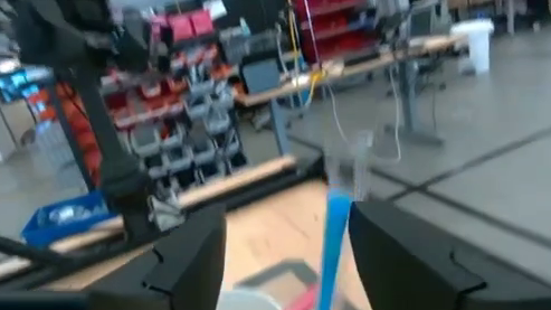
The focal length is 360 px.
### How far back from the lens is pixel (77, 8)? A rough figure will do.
0.3 m

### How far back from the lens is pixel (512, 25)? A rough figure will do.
5.3 m

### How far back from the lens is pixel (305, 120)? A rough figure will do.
4.4 m

